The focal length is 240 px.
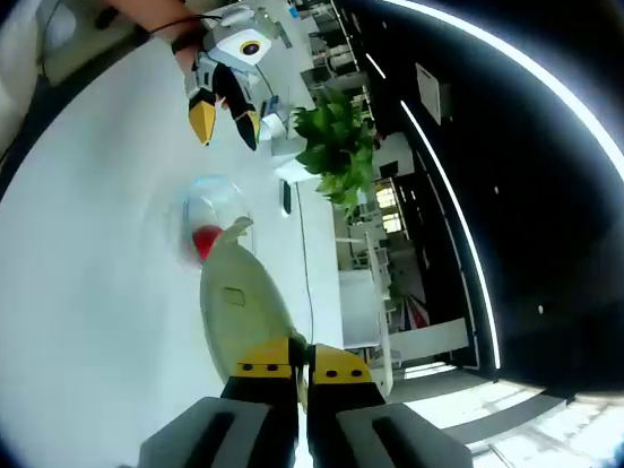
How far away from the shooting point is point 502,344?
8.875ft

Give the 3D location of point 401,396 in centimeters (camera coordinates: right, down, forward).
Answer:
(165.0, 300.8, 345.0)

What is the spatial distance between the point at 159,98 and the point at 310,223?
721 millimetres

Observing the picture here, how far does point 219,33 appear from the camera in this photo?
198 mm

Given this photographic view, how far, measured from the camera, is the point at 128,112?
0.779 feet

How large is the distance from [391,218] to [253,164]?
5.70 meters

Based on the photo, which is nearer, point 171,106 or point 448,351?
point 171,106

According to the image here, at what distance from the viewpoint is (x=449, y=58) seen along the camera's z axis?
93.03 inches

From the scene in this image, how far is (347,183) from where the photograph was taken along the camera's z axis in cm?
62.1

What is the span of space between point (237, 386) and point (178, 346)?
0.27 m

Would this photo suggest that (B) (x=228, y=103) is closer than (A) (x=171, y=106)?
Yes

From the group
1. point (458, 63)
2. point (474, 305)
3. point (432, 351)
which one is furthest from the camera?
point (432, 351)

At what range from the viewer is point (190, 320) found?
11.96 inches

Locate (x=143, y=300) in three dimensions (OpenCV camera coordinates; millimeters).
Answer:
(-210, 84, 236)

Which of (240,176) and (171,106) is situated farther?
(240,176)

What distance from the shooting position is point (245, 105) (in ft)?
0.90

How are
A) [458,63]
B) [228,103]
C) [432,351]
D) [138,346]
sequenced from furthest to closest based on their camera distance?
[432,351] > [458,63] > [228,103] > [138,346]

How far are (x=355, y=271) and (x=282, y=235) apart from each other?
0.77 meters

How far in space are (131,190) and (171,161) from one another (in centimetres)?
10.0

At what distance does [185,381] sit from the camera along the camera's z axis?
10.03 inches

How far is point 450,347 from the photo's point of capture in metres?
4.35

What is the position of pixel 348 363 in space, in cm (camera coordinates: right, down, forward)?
(1.5, 5.3, 8.7)

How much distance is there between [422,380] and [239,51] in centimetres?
597.9
